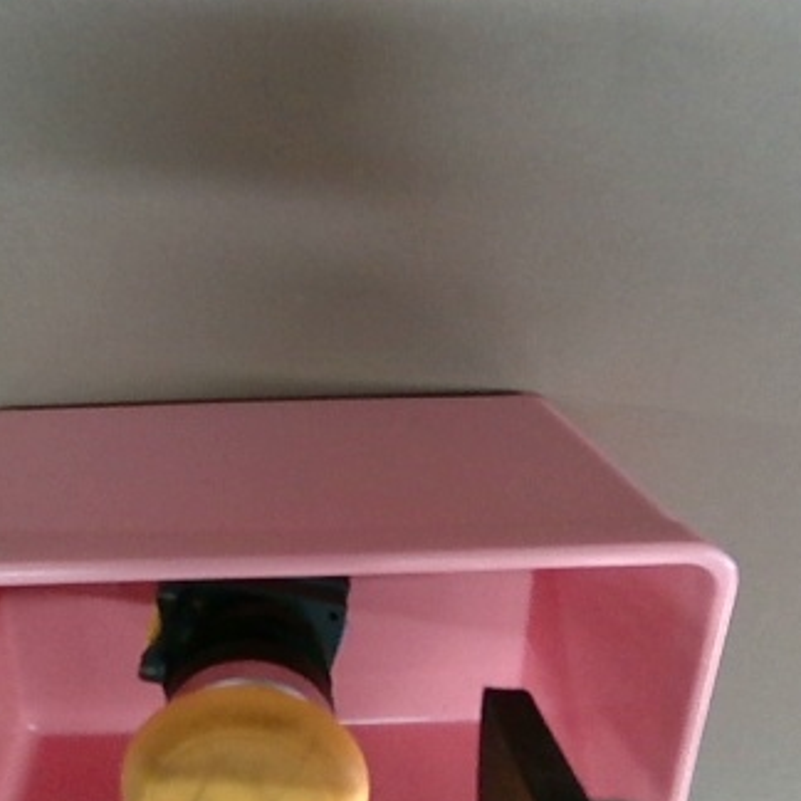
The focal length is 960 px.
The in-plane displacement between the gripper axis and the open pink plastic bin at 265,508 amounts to 0.4 in right and 1.4 in up.
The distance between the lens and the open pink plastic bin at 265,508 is 6.4 in.
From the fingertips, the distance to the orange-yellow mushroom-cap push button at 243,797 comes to 0.8 in.
